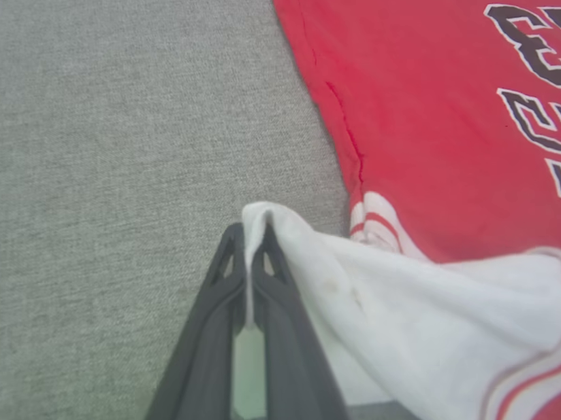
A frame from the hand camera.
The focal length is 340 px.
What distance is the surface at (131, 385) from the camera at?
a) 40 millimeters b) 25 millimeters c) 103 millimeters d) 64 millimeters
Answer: c)
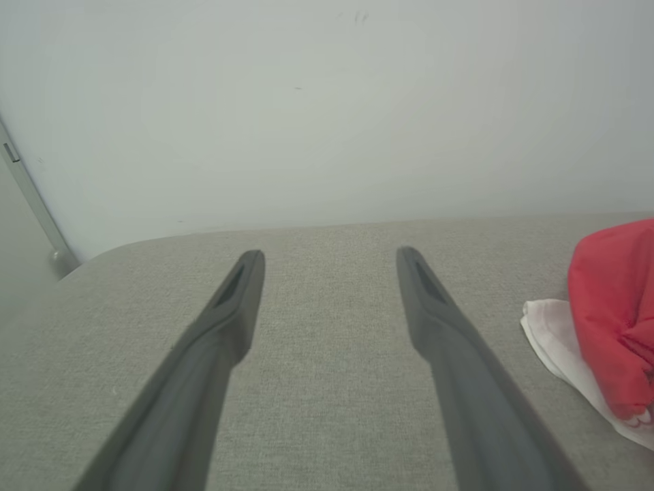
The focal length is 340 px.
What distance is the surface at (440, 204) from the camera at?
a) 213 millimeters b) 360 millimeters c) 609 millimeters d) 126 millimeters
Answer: c)
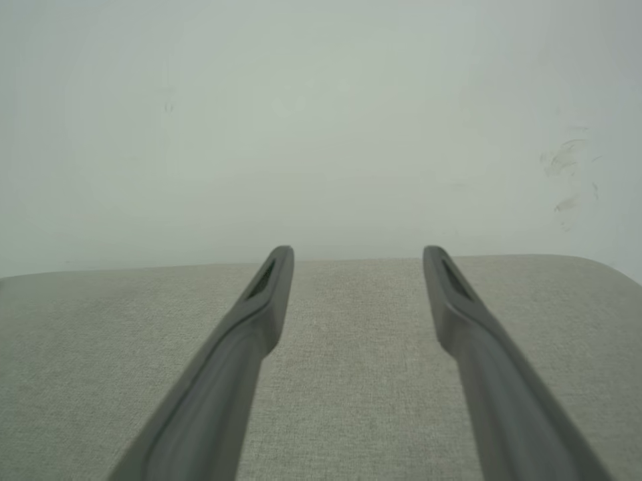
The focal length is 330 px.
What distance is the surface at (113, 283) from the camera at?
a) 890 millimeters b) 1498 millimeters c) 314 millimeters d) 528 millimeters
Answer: d)
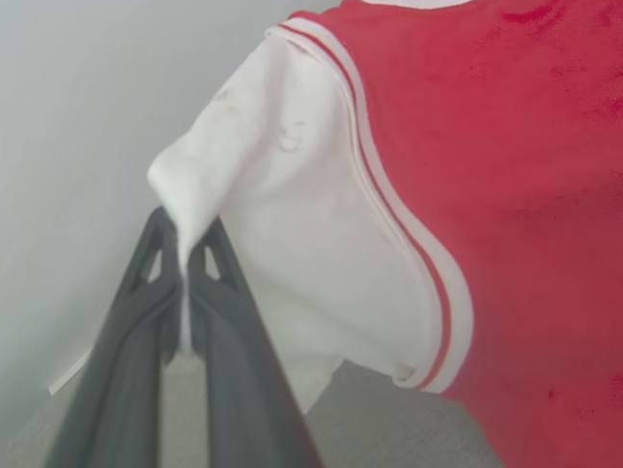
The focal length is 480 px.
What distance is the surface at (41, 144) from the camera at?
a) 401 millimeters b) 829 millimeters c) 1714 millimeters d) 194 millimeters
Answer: a)
